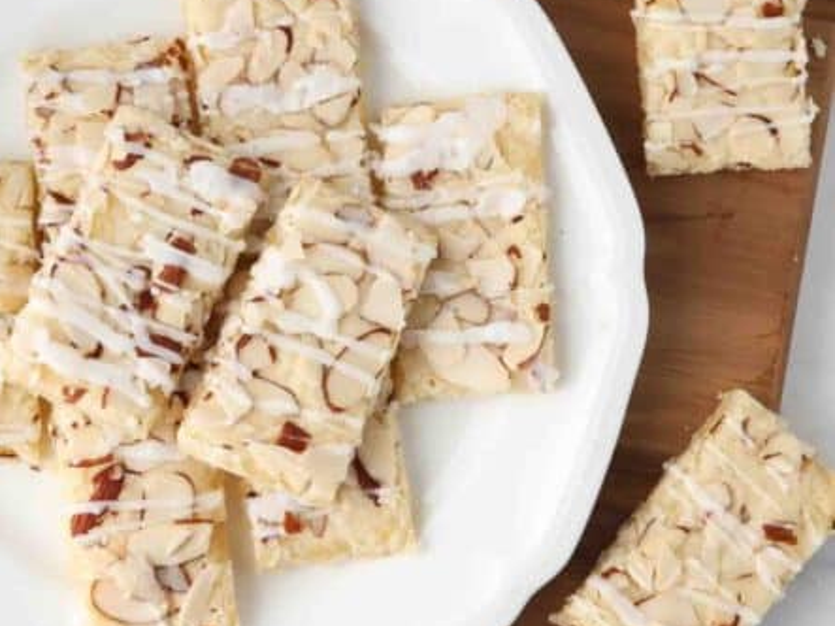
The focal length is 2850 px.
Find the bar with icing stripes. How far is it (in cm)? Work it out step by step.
Location: (132, 278)
Edge pixels: (59, 436), (193, 136)
Span in the image = √((193 - 59)² + (436 - 136)²) = 329 px
True span ≈ 9.8 cm
Distance from the camera = focal length · true span / span in the image = 2850 · 9.8 / 329 = 84.9 cm
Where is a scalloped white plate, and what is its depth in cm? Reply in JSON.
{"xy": [0, 510], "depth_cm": 88.1}
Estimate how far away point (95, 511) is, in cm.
85.8
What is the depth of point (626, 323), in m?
0.86
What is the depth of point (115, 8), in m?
0.88
